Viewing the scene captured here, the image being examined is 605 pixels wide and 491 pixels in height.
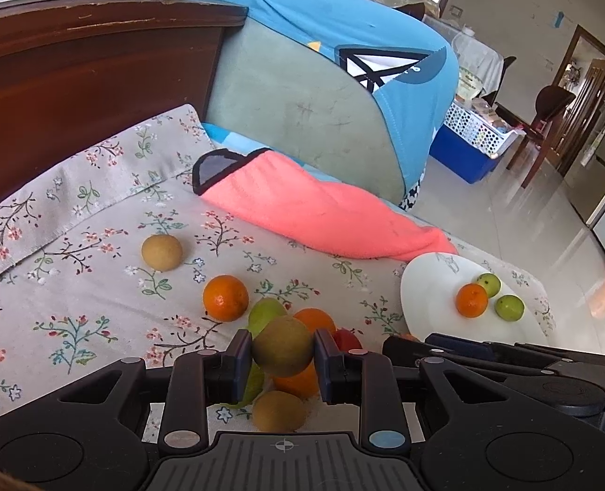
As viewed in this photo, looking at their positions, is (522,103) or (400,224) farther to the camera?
(522,103)

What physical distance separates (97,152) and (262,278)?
194mm

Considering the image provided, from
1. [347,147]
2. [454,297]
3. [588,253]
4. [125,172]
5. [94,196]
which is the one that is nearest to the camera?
[94,196]

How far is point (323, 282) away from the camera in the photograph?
0.969ft

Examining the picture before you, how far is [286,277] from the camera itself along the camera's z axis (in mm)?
285

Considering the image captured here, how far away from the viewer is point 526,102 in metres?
3.57

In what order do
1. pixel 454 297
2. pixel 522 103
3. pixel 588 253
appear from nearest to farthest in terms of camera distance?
pixel 454 297, pixel 588 253, pixel 522 103

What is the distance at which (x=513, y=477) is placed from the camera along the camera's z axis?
4.3 cm

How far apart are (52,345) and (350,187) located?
0.33 m

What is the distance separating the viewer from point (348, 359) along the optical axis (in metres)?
0.11

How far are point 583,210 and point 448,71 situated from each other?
307.3 centimetres

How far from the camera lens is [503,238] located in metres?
1.34

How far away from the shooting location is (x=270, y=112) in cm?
46.4

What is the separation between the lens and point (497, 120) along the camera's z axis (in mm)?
1497

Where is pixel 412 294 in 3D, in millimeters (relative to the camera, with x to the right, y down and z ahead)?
(99, 44, 300)

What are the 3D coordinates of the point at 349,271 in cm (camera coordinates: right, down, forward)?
(4.3, 2.4, 31.9)

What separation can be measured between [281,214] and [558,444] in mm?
291

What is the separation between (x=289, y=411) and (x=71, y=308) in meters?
0.15

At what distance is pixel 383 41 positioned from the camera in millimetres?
365

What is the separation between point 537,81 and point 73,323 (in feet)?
16.51

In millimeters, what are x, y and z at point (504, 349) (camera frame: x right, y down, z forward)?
(125, 63, 184)

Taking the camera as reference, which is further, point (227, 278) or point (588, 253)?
point (588, 253)

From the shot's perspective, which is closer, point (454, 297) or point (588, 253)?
point (454, 297)
